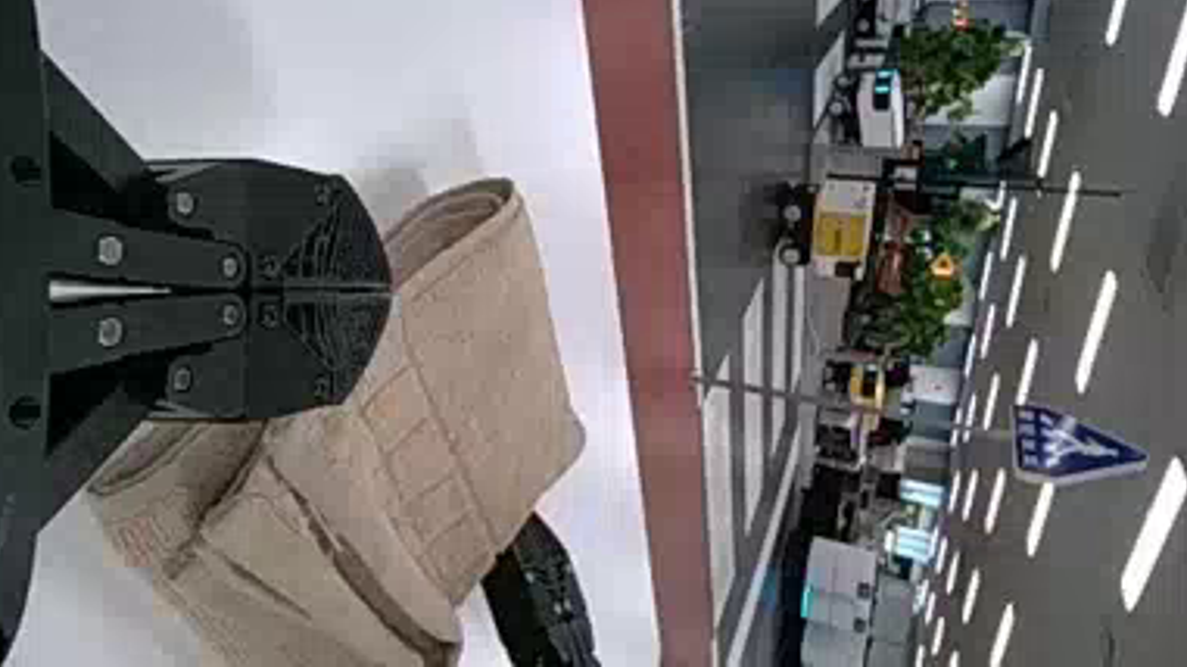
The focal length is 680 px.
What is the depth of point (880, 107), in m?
6.795
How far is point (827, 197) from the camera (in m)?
5.287
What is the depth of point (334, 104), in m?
0.273
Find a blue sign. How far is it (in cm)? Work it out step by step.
Position in the image: (1060, 444)
Edges: (1014, 444), (1129, 444)
Size in the image = 1129 − 1014 = 115 px
Physical size ≈ 47.0 cm
Depth = focal length × physical size ÷ size in the image = 680 × 47.0 ÷ 115 = 277.9 cm
